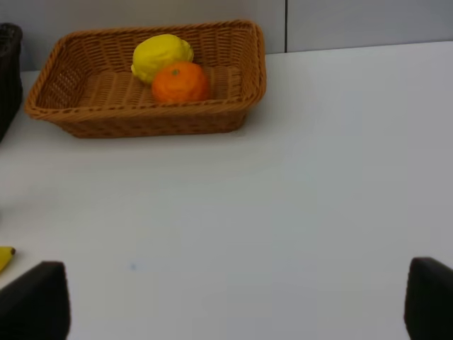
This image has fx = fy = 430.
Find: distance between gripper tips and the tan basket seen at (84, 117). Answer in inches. 17.2 in
